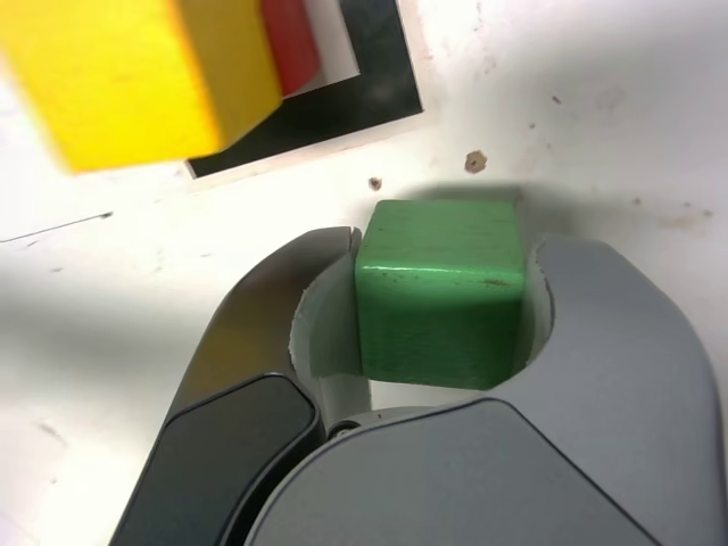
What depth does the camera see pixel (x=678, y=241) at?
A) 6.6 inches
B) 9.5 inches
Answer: A
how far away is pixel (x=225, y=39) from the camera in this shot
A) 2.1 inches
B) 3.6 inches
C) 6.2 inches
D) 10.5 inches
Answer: B
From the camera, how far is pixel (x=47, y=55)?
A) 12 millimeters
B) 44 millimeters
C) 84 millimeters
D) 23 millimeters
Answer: C
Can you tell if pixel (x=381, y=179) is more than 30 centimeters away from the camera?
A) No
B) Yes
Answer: A
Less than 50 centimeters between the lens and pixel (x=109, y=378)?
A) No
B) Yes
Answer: B
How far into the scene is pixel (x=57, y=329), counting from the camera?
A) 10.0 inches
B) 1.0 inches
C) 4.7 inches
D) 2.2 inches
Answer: A
